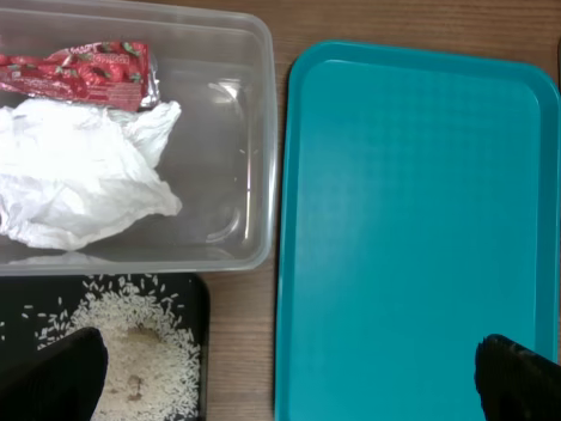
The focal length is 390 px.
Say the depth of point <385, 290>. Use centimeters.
39.5 centimeters
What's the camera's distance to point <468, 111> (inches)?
16.3 inches
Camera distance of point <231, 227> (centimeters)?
37.8 centimeters
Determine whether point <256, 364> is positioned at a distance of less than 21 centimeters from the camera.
no
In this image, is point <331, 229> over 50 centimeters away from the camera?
no
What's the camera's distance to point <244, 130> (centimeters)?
38.2 centimeters
